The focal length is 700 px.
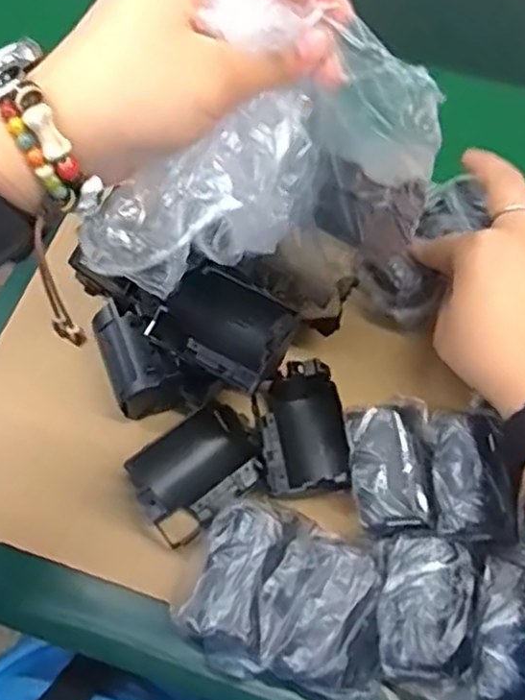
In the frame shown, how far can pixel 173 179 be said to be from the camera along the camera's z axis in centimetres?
27.0

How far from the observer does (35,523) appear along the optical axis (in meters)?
0.395

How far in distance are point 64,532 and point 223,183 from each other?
9.19 inches

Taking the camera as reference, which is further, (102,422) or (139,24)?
(102,422)

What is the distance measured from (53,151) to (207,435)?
0.204 metres

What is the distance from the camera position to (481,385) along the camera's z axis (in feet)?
1.128

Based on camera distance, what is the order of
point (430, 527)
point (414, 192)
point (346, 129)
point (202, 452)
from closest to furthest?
1. point (346, 129)
2. point (414, 192)
3. point (430, 527)
4. point (202, 452)

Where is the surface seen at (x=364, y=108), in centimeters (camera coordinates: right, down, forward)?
(4.1, -9.7, 28.2)

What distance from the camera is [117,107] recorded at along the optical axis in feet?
0.822

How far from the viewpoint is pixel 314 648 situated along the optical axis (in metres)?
0.331

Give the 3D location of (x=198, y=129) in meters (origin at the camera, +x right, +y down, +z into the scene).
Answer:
(-0.025, -0.084, 0.267)

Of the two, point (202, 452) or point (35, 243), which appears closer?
point (35, 243)

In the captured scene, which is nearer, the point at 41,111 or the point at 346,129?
the point at 41,111

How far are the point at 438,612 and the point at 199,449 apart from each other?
0.502ft

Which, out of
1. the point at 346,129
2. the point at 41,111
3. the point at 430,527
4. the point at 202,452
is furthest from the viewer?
the point at 202,452

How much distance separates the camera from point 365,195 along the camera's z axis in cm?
30.6

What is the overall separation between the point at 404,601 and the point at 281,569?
2.41 inches

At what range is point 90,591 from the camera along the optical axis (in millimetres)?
386

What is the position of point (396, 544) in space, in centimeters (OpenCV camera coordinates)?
(6.8, 9.9, 35.7)

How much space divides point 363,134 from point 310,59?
0.039 meters

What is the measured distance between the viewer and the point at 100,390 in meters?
0.423

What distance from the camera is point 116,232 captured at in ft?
0.860
